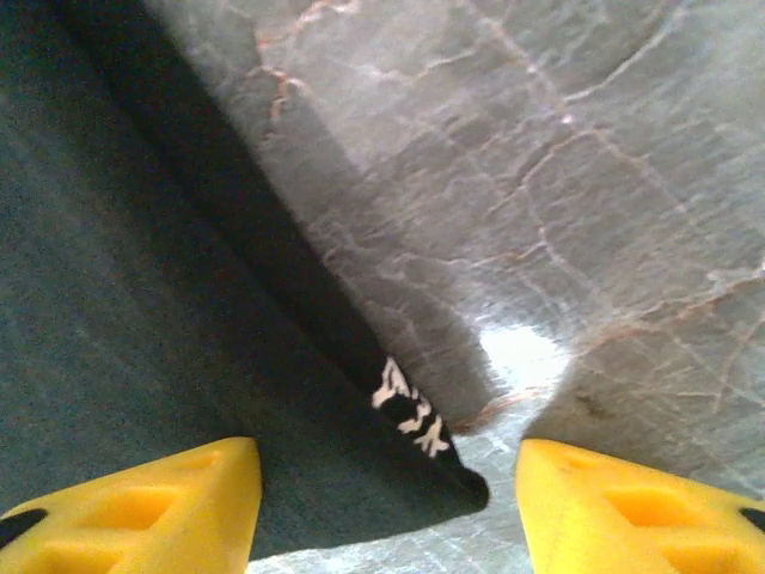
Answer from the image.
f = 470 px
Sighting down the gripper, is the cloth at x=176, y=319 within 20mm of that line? no
